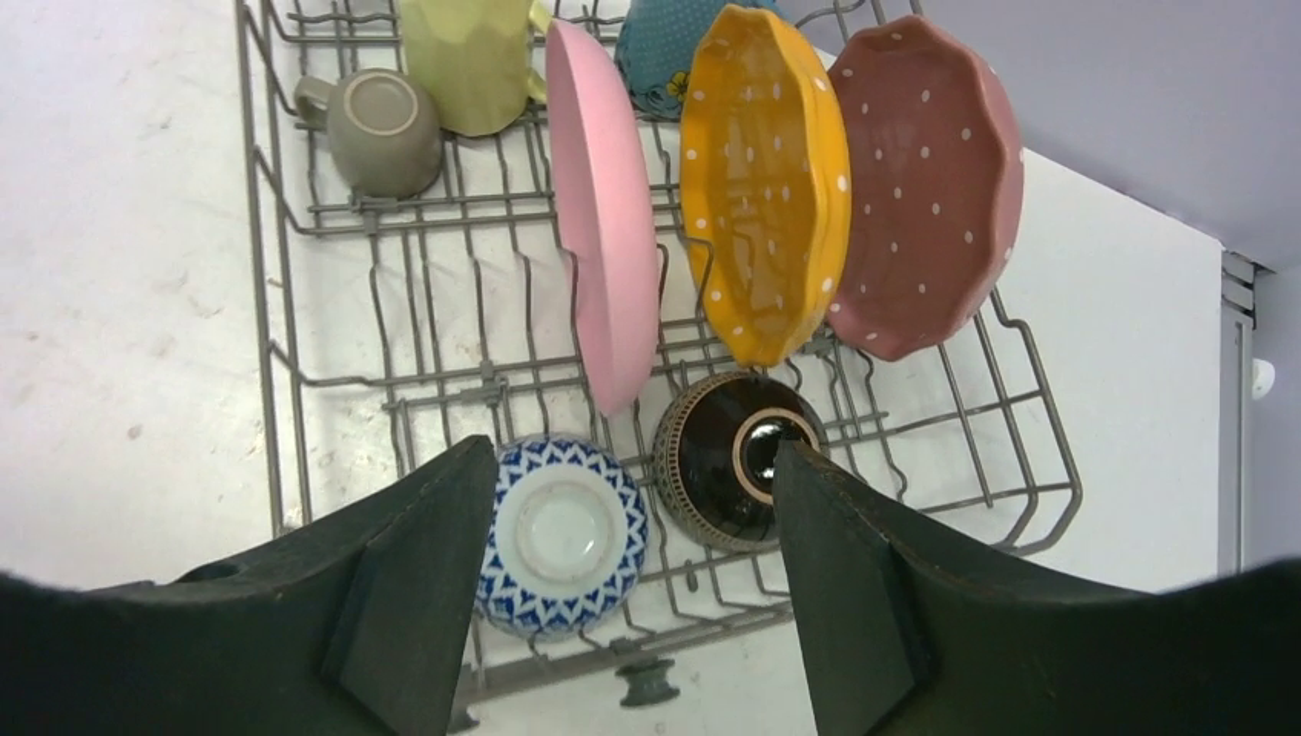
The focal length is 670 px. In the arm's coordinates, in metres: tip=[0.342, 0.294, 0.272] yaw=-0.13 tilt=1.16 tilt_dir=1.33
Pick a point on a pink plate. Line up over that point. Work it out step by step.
Pink plate: pixel (599, 161)
Going straight down, the gripper lands at: (545, 509)
Gap right in the image: about 0.004 m
Gap up in the image: about 0.123 m
Image right, in the arm's axes = (cos(yaw), sin(yaw)) = (cos(-0.13), sin(-0.13)) = (0.992, -0.130)
Image up, in the arm's axes = (-sin(yaw), cos(yaw)) = (0.130, 0.992)
Move = gap right * image right + gap up * image up = 0.004 * (0.992, -0.130) + 0.123 * (0.130, 0.992) = (0.020, 0.121) m
New position = tip + move = (0.342, 0.294) + (0.020, 0.121) = (0.362, 0.415) m
Length of the move = sqrt(0.020^2 + 0.121^2) = 0.123 m
Lined up to begin with (within 0.02 m)? 0.123 >= 0.02, so no
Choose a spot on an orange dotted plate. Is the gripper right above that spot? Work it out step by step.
Orange dotted plate: pixel (766, 152)
Going straight down, the gripper lands at: (545, 509)
Gap right in the image: about 0.106 m
Gap up in the image: about 0.186 m
Image right, in the arm's axes = (cos(yaw), sin(yaw)) = (cos(-0.13), sin(-0.13)) = (0.992, -0.130)
Image up, in the arm's axes = (-sin(yaw), cos(yaw)) = (0.130, 0.992)
Move = gap right * image right + gap up * image up = 0.106 * (0.992, -0.130) + 0.186 * (0.130, 0.992) = (0.129, 0.171) m
New position = tip + move = (0.342, 0.294) + (0.129, 0.171) = (0.471, 0.465) m
Length of the move = sqrt(0.129^2 + 0.171^2) = 0.214 m
Lined up (within 0.02 m)? 0.214 >= 0.02, so no
